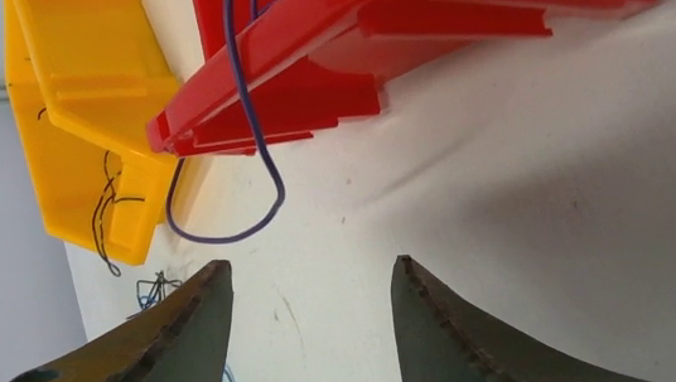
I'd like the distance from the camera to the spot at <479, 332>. roughly 9.1 centimeters
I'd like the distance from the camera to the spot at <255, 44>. roughly 10.2 centimeters
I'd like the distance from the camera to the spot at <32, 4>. roughly 31.7 centimeters
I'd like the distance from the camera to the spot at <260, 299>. roughly 29.4 centimeters
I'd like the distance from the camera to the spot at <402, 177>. roughly 19.0 centimeters
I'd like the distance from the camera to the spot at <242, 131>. roughly 15.1 centimeters
